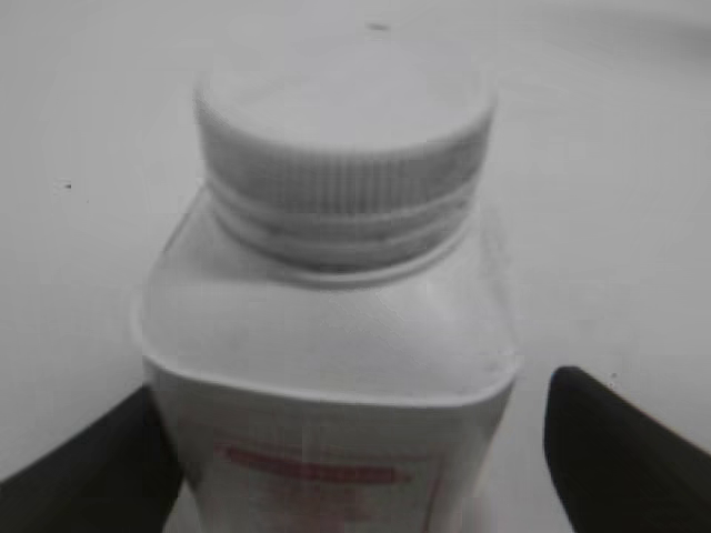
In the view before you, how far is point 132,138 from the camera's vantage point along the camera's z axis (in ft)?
0.738

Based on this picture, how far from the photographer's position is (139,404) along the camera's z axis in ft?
0.328

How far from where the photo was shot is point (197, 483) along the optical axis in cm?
10.3

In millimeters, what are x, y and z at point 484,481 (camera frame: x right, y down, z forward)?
(34, 62, 147)

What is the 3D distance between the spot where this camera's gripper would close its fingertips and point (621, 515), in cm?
5.2

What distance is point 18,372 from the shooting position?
6.08 inches

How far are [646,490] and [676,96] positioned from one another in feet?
0.999

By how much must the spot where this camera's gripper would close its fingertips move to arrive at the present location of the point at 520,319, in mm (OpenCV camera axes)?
(53, -9, 66)

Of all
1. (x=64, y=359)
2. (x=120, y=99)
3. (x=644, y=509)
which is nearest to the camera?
(x=644, y=509)

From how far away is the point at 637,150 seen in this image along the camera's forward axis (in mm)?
273

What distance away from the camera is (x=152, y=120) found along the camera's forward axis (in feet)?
0.769

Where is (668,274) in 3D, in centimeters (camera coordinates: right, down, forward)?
(12.2, 0.9, 21.6)

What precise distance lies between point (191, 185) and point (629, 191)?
0.191 m

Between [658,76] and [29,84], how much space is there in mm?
339

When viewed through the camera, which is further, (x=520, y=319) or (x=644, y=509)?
(x=520, y=319)

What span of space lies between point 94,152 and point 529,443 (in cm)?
18.9

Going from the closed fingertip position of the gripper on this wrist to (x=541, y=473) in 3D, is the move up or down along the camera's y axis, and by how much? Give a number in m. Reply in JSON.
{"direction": "down", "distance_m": 0.029}

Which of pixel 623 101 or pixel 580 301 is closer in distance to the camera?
pixel 580 301

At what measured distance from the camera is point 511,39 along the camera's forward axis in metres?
0.332

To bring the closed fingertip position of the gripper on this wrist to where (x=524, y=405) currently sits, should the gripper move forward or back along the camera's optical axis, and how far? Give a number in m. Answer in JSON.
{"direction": "forward", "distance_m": 0.044}

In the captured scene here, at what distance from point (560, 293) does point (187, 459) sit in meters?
0.145

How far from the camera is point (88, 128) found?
0.225 metres

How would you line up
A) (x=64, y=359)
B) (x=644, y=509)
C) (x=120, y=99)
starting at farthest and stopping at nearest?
(x=120, y=99) > (x=64, y=359) > (x=644, y=509)

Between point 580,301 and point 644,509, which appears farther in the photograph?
point 580,301

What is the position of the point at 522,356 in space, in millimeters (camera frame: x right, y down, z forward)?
(52, 34, 174)

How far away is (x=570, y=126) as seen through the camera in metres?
0.278

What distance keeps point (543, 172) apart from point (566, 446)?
163 mm
